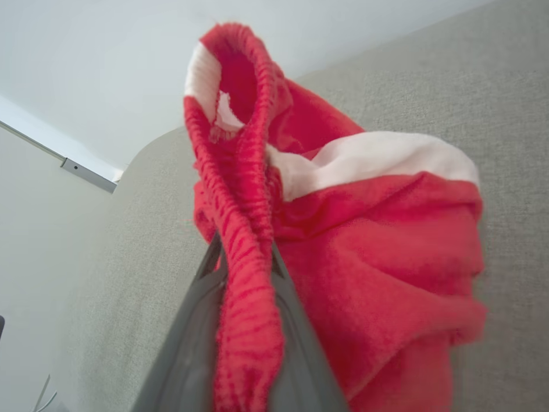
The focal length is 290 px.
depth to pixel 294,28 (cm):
46.0
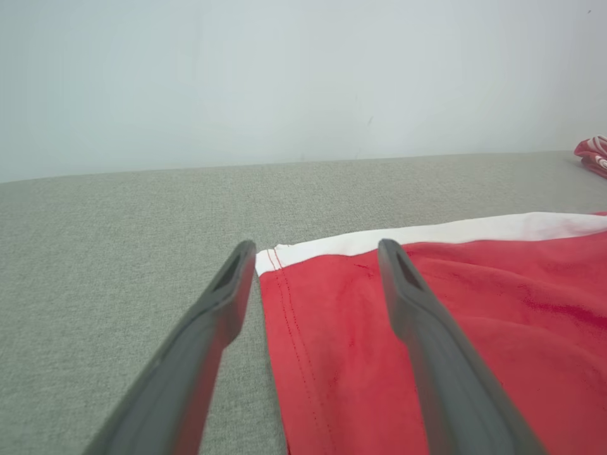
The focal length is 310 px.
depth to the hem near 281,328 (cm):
18.5
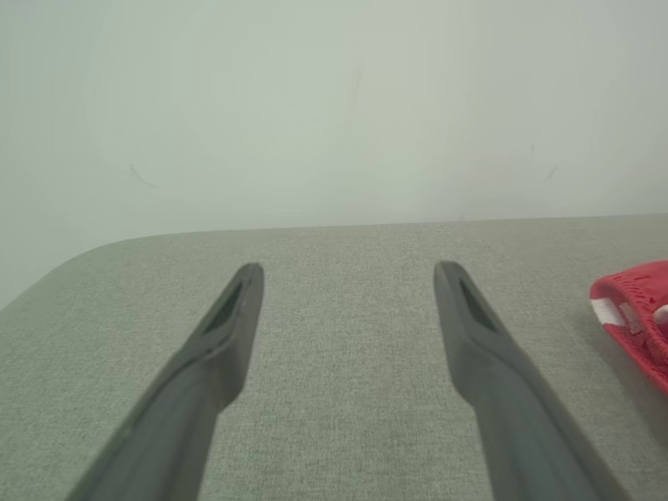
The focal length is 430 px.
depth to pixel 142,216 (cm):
66.5
